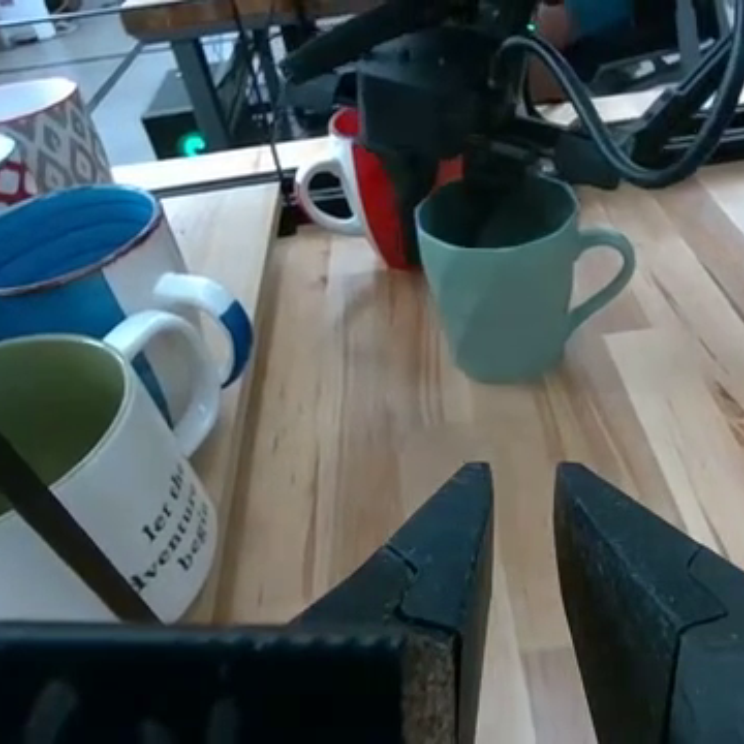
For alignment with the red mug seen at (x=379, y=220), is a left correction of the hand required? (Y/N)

Y

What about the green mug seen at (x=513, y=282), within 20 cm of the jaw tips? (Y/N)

N

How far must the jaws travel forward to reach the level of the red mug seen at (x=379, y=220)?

approximately 37.7 cm

